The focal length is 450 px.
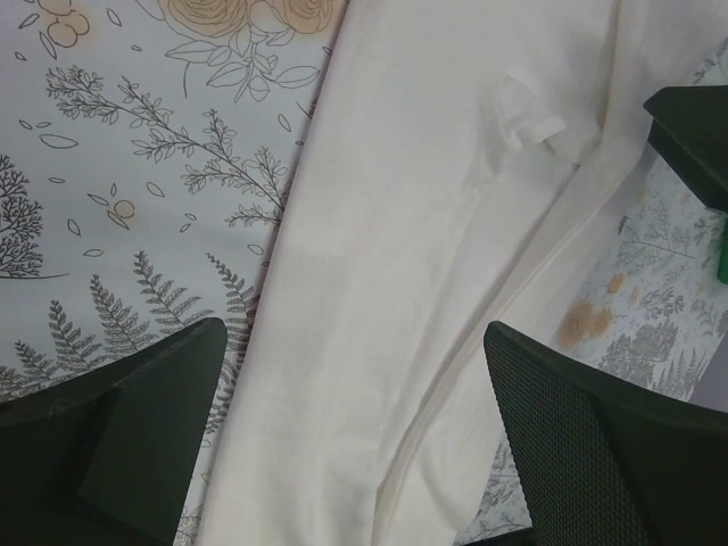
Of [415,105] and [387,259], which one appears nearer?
[415,105]

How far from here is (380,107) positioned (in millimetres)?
219

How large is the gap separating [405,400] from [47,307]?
215mm

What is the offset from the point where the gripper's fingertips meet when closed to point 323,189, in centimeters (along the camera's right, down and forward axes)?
(-1.4, -6.1, 6.9)

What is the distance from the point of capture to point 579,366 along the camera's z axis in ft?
0.337

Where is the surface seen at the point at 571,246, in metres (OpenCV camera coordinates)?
(0.166, -0.024, 0.340)

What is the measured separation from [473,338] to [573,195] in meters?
0.126

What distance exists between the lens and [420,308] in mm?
281

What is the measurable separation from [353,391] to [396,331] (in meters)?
0.046

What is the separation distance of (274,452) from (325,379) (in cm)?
5.2

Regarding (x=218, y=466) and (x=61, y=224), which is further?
(x=218, y=466)

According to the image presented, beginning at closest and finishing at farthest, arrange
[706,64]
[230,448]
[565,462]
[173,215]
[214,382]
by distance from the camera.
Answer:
1. [565,462]
2. [214,382]
3. [173,215]
4. [230,448]
5. [706,64]

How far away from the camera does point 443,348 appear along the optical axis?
305mm

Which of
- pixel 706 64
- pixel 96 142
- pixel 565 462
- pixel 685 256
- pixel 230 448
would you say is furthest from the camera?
pixel 685 256

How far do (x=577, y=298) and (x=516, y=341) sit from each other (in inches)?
11.27

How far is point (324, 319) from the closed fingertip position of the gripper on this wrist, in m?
0.098

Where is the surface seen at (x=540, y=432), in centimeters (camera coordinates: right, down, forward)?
(4.4, 3.7, 10.5)

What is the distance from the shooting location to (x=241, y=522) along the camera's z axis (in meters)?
0.267

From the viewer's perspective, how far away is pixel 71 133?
160mm

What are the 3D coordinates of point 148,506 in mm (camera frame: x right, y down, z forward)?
(-46, 51, 98)

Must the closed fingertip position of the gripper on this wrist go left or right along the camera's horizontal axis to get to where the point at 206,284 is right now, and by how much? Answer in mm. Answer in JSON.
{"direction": "left", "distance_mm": 67}

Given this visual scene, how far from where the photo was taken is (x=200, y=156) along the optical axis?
0.608 ft

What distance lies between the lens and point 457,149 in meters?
0.252

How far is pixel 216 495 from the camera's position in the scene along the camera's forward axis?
250 millimetres

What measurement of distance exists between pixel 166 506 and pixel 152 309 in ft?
0.354

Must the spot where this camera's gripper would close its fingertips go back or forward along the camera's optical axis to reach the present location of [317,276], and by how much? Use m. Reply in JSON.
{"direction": "forward", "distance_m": 0.085}
